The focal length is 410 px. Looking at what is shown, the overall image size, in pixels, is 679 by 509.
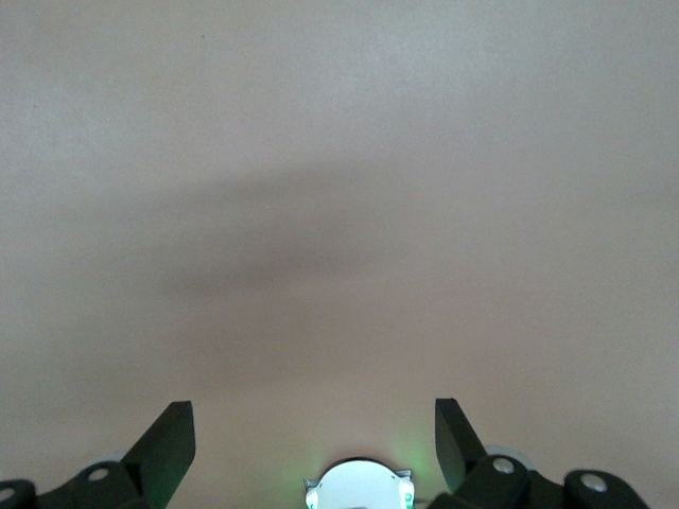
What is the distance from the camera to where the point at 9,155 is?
20.87 inches

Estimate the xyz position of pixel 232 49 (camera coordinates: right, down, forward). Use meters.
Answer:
(-0.130, -0.247, 0.487)

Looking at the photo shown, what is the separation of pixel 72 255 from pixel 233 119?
1.001 feet

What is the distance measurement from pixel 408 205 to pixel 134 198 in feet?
1.21

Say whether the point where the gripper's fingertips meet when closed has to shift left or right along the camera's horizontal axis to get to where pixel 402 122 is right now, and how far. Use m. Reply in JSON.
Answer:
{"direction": "right", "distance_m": 0.086}

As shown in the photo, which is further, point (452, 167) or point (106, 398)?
point (106, 398)

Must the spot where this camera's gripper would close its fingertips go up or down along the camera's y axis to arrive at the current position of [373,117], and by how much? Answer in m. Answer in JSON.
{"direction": "up", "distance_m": 0.233}

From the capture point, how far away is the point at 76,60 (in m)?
0.49

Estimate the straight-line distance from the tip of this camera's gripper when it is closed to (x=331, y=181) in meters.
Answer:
0.41

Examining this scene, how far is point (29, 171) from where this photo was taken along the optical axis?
537 mm

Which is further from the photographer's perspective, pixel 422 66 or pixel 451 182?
pixel 451 182

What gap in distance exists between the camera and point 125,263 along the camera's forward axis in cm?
58.0

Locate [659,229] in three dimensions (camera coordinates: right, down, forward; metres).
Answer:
(0.434, -0.036, 0.556)

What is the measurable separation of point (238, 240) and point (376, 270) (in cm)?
19.7

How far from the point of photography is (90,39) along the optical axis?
0.48 m

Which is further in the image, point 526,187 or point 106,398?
point 106,398

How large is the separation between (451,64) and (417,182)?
147 millimetres

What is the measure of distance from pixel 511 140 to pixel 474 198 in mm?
85

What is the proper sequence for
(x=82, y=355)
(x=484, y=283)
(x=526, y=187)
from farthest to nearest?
(x=82, y=355)
(x=484, y=283)
(x=526, y=187)

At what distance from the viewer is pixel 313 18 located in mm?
475

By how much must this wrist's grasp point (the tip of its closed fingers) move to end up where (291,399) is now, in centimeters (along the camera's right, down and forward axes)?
(-7.1, 17.0, 49.3)

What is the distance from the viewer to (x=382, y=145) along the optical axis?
52.3 centimetres

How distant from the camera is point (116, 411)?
0.67 m

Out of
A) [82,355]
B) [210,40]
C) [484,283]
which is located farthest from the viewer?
[82,355]

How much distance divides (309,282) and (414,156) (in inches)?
8.87

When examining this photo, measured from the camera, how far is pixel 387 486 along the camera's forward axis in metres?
0.67

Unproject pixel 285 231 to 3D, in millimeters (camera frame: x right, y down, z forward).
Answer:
(-77, -33, 563)
